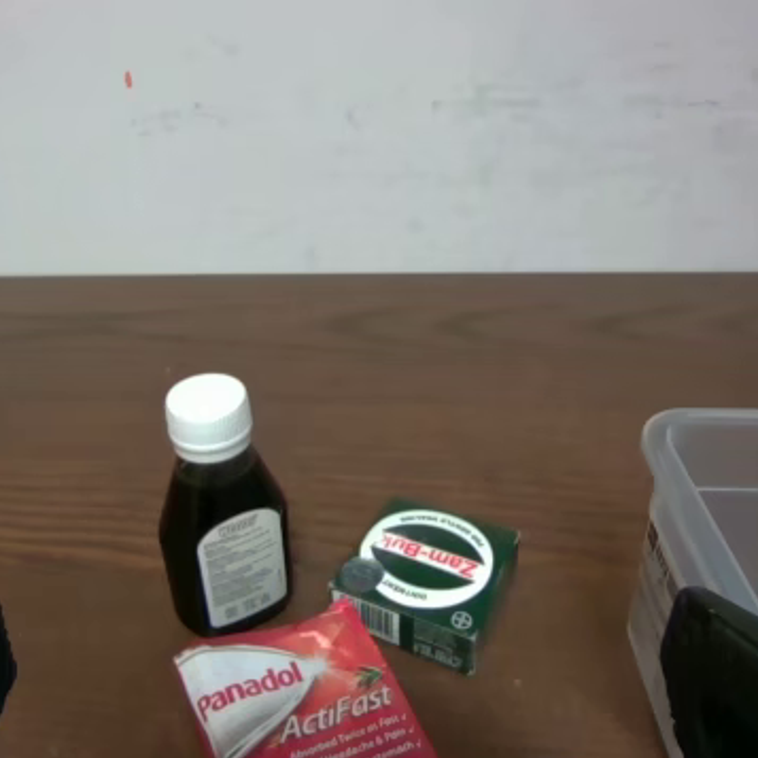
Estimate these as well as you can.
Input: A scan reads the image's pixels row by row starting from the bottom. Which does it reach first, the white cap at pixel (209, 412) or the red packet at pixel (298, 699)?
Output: the red packet
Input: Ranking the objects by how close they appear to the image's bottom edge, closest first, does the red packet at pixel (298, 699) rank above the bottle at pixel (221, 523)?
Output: yes
